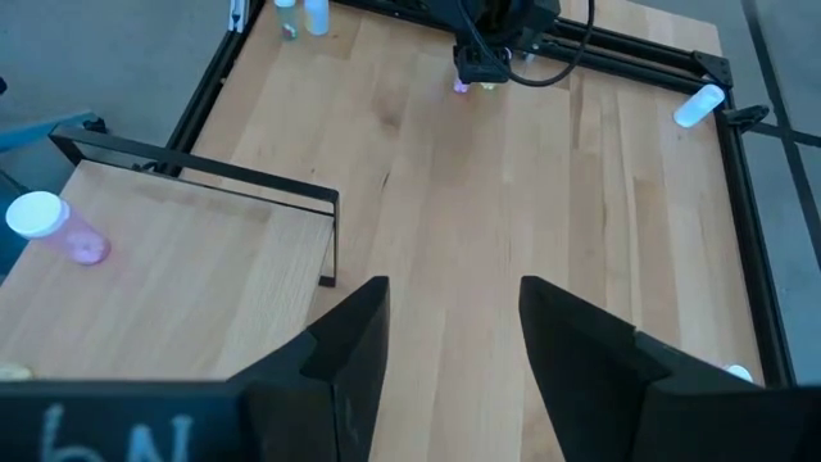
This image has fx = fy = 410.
Is the pink bottle at column 53, row 221 inside 170 millimetres of the manipulator's finger tips? No
